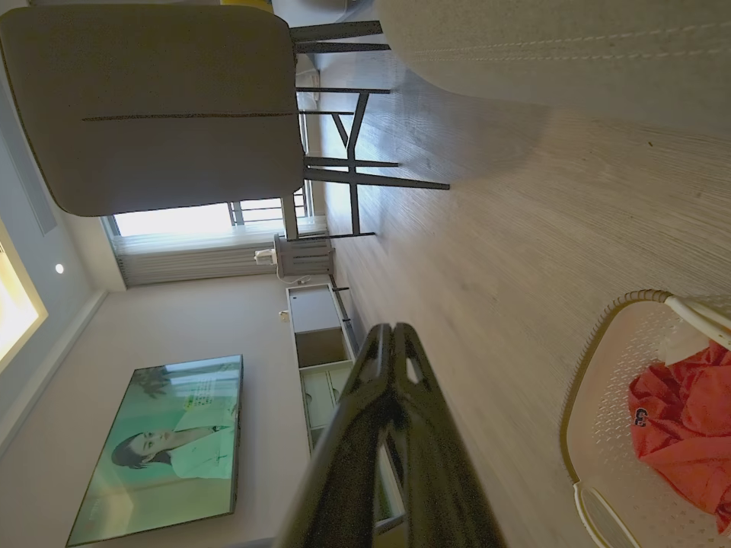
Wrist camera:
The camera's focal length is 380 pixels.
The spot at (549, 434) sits 75.2 centimetres from the camera.
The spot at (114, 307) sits 379.1 centimetres from the camera.
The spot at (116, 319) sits 359.9 centimetres from the camera.
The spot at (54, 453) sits 234.3 centimetres from the camera.
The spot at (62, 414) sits 261.1 centimetres from the camera.
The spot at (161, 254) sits 400.4 centimetres from the camera.
